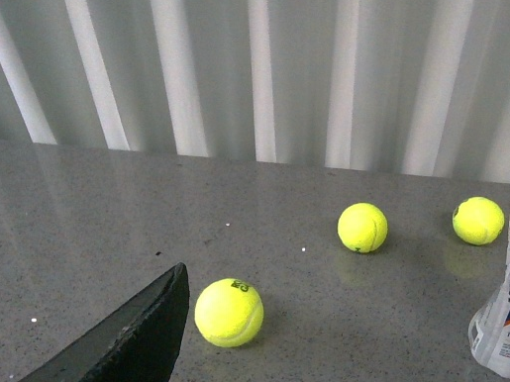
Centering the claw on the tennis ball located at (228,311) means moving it 9cm left and 21cm down.
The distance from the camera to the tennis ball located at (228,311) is 37cm.
